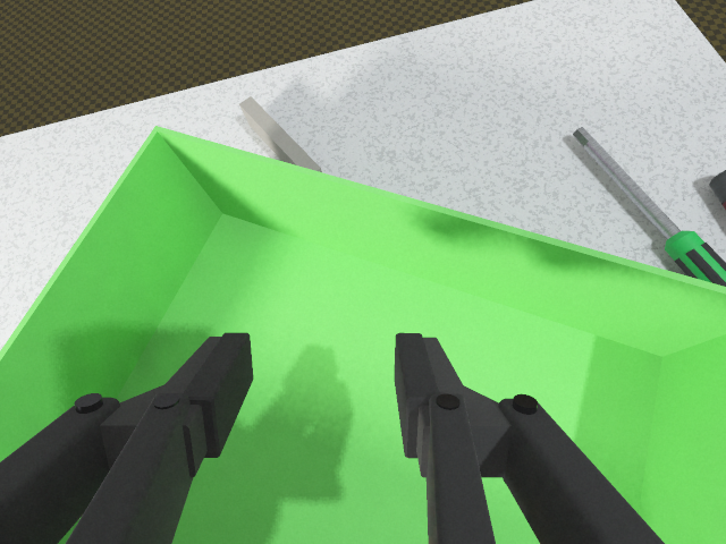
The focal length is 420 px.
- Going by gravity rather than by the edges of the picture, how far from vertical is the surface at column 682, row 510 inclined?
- 0°
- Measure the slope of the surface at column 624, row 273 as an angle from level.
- 90°
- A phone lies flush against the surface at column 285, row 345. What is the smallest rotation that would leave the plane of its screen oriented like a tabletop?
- 0°
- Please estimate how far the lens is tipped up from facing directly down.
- 23°
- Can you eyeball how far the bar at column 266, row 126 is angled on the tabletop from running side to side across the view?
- 51°
